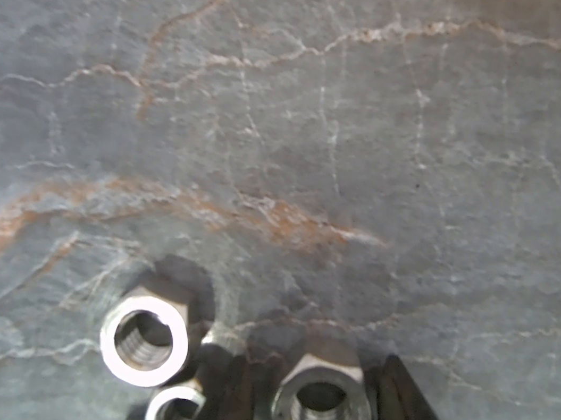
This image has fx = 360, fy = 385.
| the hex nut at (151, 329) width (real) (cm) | 2 |
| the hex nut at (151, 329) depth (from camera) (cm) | 9 |
